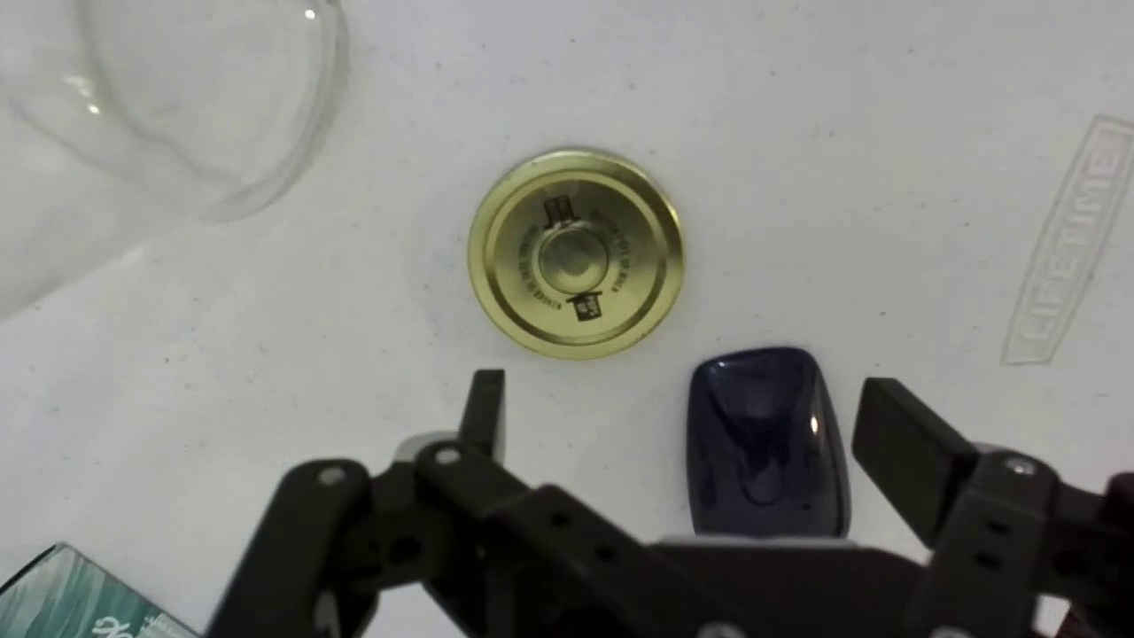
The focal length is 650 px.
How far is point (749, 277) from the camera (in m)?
0.204
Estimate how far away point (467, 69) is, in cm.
18.6
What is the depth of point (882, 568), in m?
0.092
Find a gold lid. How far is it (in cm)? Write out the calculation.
Position in the image: (577, 262)
Edge pixels: (469, 253), (682, 253)
Span in the image = 682 - 469 = 213 px
Real span: about 6.5 cm
Depth = focal length * real span / span in the image = 650 * 6.5 / 213 = 19.8 cm
